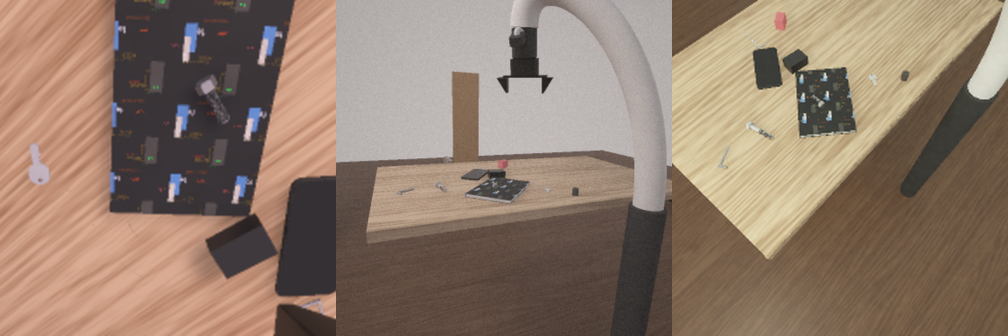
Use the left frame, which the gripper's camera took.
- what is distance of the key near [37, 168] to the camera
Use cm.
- Estimated at 41.6 cm.
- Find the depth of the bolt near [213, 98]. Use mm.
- Roughly 395 mm.
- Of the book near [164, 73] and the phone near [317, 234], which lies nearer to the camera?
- Looks like the book.
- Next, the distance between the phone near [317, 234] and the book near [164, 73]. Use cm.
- Straight line: 22.9 cm.
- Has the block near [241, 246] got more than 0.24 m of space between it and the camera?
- Yes
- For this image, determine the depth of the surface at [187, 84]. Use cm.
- The surface at [187, 84] sits about 40.0 cm away.
